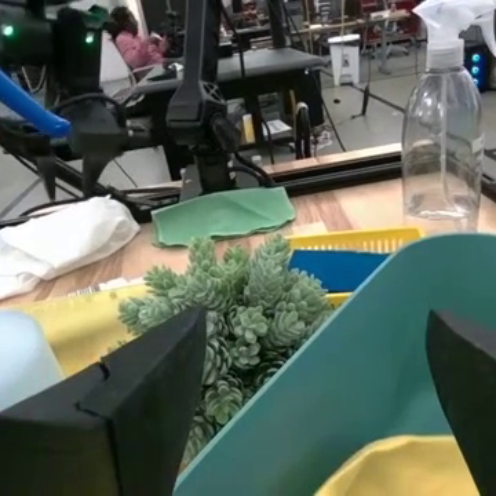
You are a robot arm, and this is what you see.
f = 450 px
Please estimate the real-world length of the green cloth at (240, 212), taking its longest visible dimension. A rough figure will do. Spell it out. -> twenty centimetres
How far away does the small yellow bin at (375, 240) sit from the point where this was shot? A rough figure will do. Spell it out. -> forty-four centimetres
Which one's further back, the yellow cloth at (405, 466) or the blue sponge? -> the blue sponge
